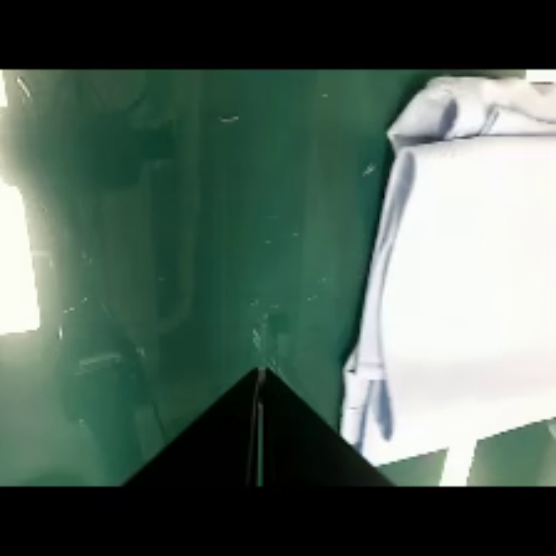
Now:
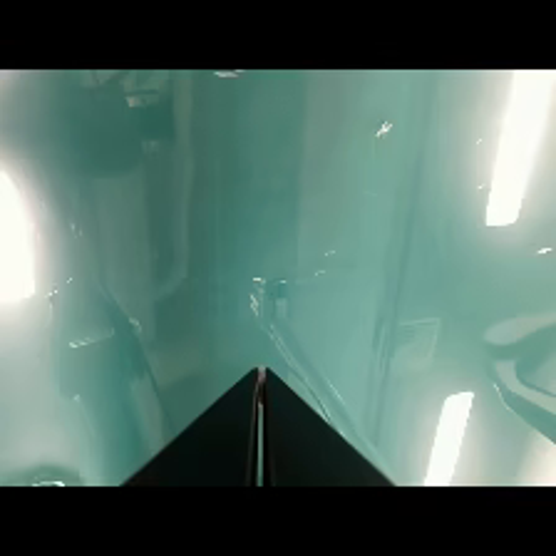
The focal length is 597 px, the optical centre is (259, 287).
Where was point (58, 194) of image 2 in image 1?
[74, 225]
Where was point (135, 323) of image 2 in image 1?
[140, 353]
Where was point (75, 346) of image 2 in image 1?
[81, 373]
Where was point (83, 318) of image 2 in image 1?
[91, 345]
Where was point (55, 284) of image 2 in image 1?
[66, 310]
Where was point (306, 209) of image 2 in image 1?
[307, 247]
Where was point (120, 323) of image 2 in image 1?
[126, 351]
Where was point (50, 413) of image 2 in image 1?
[54, 437]
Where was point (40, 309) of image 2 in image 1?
[51, 333]
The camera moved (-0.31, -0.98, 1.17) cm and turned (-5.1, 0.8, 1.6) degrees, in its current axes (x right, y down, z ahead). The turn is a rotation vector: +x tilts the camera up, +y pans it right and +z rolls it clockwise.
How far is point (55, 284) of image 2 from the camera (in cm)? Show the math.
Same point in image 1: (66, 310)
Lens distortion: small
With the camera's turn undone = (66, 310) rotated by (5.1, -0.8, -1.6) degrees = (57, 262)
Parallax in y = 262 - 284 = -22 px
Pixels from centre = 262 - 287 = -25 px
Depth = (focal length * move down - pixels from centre * move ahead) / parallax = (597 * (-0.98) - (-25) * 1.17) / (-22) = (-585.06 - (-29.25)) / (-22) = -555.81 / (-22) = 25.3 cm
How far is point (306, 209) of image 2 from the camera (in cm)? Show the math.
Same point in image 1: (307, 247)
Lens distortion: small
With the camera's turn undone = (307, 247) rotated by (5.1, -0.8, -1.6) degrees = (297, 192)
Parallax in y = 192 - 209 = -17 px
Pixels from centre = 192 - 287 = -95 px
Depth = (focal length * move down - pixels from centre * move ahead) / parallax = (597 * (-0.98) - (-95) * 1.17) / (-17) = (-585.06 - (-111.15)) / (-17) = -473.91 / (-17) = 27.9 cm
